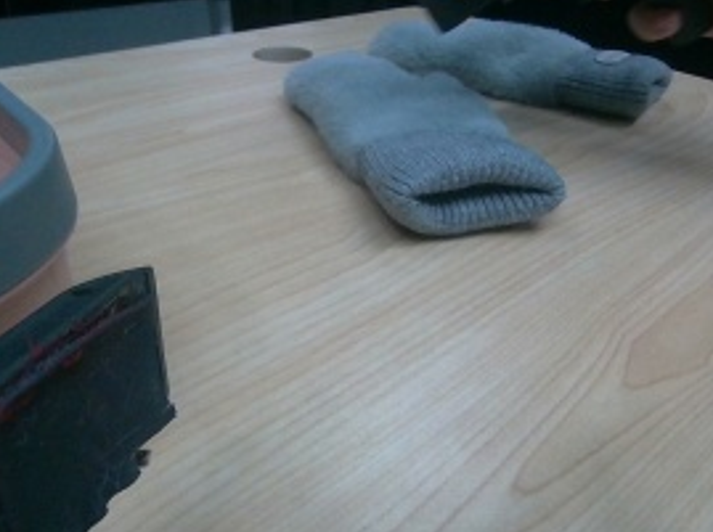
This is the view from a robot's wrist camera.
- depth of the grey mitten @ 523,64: 40.4 cm
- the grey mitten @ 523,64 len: 21.4 cm
